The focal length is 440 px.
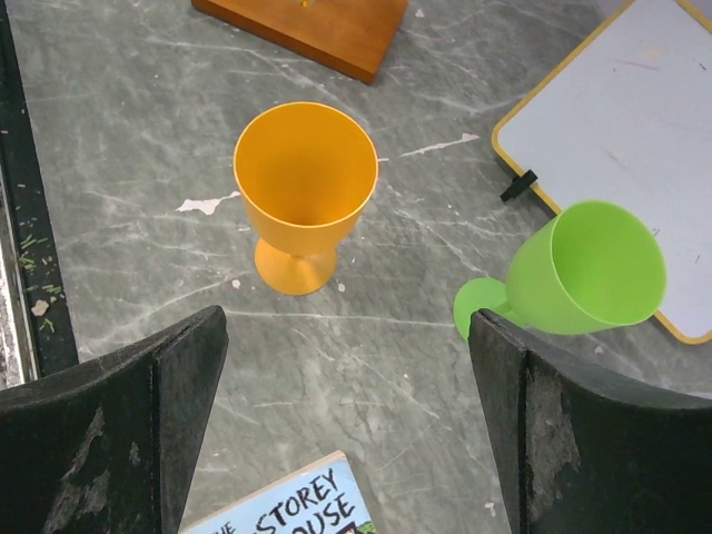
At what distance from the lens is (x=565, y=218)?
29.0cm

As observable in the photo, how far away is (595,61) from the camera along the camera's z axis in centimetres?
42.4

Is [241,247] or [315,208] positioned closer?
[315,208]

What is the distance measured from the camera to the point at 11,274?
359mm

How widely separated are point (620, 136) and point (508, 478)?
1.378 feet

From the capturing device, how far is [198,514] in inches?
12.92

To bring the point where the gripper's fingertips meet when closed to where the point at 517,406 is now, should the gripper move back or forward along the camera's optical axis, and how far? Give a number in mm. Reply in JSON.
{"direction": "back", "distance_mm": 43}

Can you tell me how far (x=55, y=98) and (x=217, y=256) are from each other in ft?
0.725

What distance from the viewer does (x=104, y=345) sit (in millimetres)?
352

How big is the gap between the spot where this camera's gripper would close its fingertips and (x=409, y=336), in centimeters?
26.2

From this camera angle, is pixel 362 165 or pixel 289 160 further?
pixel 289 160

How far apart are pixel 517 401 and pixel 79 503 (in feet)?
0.301

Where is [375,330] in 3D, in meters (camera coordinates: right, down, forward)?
(0.010, 0.061, 0.398)

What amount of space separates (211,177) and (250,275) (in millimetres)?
104

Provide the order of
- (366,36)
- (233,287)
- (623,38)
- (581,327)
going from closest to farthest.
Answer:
(581,327) → (233,287) → (623,38) → (366,36)

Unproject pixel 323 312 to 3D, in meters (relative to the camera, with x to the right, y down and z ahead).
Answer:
(-0.037, 0.043, 0.394)

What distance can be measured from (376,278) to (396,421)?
5.05 inches

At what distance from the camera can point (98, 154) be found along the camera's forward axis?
40.1 cm

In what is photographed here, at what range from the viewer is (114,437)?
0.257 ft

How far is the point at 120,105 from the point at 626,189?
0.502 m

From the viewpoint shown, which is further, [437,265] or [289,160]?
[437,265]

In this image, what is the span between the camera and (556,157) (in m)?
0.441

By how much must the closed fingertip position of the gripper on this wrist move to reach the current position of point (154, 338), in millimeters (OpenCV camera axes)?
(-49, 2, -42)

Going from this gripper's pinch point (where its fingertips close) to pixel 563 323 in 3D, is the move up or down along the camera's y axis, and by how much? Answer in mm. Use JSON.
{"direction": "down", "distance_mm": 22}

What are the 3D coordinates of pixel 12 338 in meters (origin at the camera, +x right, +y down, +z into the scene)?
(-0.276, 0.059, 0.340)

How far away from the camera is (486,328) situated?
0.131 m

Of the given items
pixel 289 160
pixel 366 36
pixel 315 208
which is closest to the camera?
pixel 289 160
